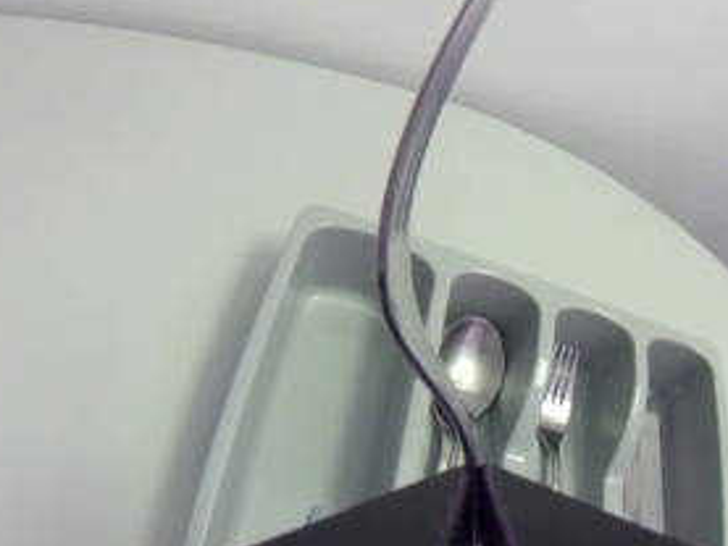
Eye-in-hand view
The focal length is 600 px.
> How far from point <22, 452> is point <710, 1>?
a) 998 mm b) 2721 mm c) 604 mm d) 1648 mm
c
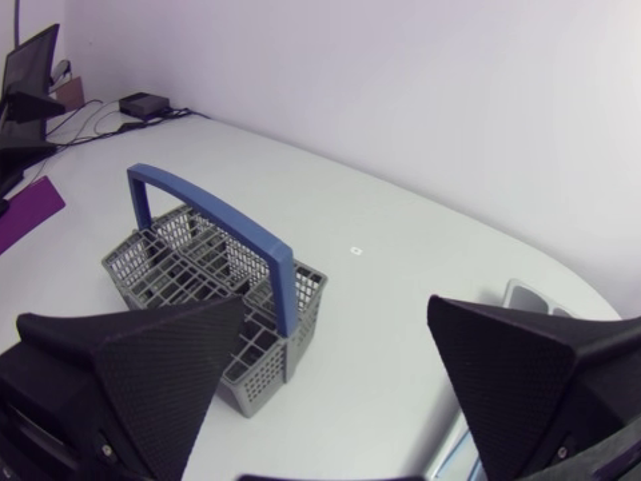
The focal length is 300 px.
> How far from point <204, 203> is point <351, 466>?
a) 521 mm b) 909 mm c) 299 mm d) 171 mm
c
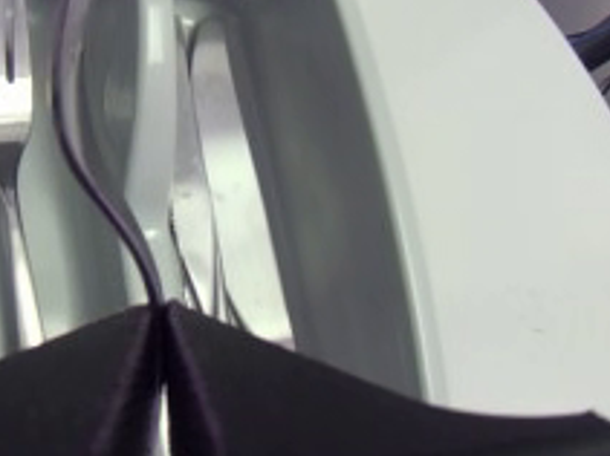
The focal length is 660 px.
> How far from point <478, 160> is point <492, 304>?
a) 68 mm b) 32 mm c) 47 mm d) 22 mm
a
